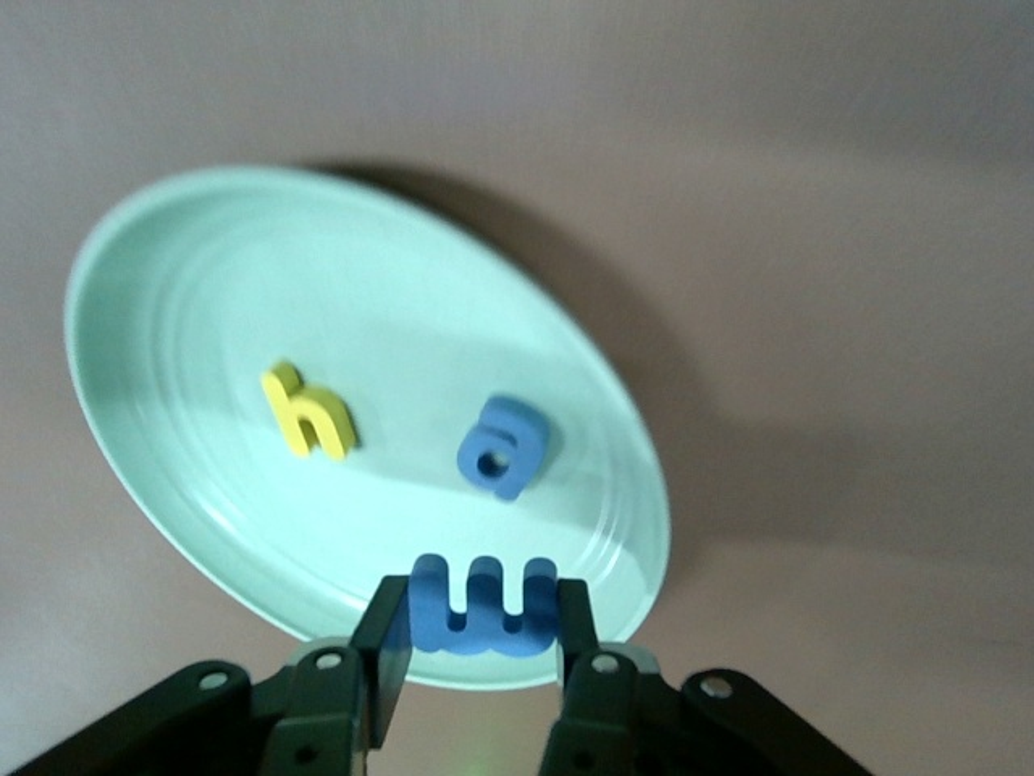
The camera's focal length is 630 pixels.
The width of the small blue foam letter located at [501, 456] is 2cm.
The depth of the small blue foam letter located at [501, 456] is 20cm.
